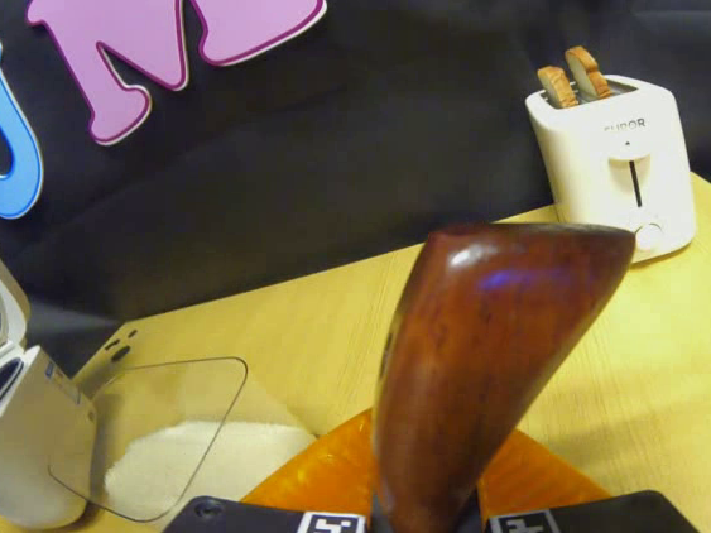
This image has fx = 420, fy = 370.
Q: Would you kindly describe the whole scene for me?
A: A gripper with orange fingers is at the bottom of the view, with a glossy reddish-brown object between them, above a light wooden table. A white toaster with two slices of bread stands on the right, and a clear container with white contents sits at the lower left beside a white object. Behind the table is a black backdrop with a pink letter and part of a blue one.
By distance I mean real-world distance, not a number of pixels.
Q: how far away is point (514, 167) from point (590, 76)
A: 18.1 cm.
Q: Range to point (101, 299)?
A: 72.9 cm.
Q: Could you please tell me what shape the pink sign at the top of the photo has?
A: The letter M
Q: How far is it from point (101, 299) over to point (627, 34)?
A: 101.6 cm.
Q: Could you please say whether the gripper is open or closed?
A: Closed around a reddish-brown object
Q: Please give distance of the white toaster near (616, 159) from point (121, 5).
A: 55.0 cm.
